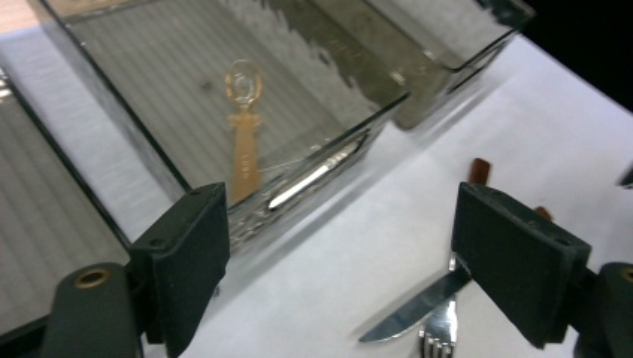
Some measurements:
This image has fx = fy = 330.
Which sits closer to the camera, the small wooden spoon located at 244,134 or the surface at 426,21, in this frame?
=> Should be the small wooden spoon located at 244,134.
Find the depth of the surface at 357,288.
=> Maybe 220mm.
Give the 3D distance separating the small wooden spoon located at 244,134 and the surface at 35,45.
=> About 181mm.
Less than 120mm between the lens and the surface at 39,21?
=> nope
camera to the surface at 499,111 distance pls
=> Depth: 345mm.
